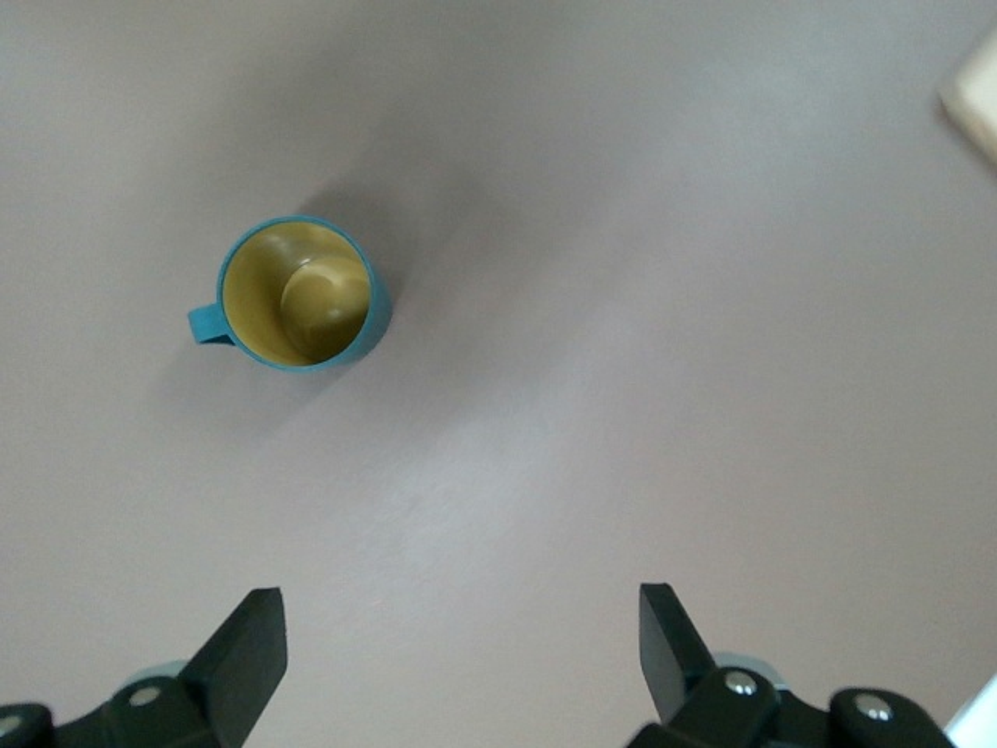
Should the TCP slide left or right to align with the cup at (301, 292)?
[A] right
[B] left
B
Vertically, in the tool's frame, how far is it from the tool tip's line to the cup at (301, 292)?
[A] up: 8.7 cm
[B] down: 8.7 cm
A
Suppose you drive the end effector forward by 44 cm. Would you still come up short of the cup at (301, 292)?
[A] Yes
[B] No
B
